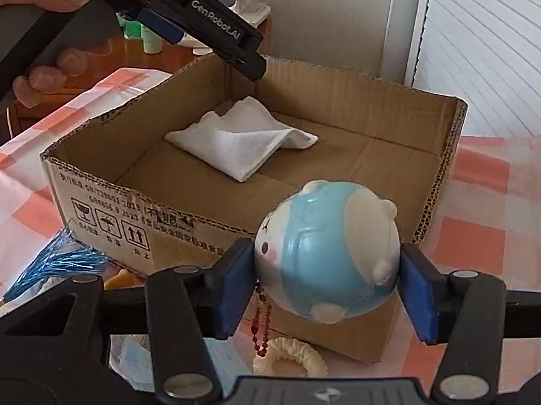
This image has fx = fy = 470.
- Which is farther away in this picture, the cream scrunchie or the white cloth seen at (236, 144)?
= white cloth
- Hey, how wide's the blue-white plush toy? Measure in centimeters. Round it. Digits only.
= 4
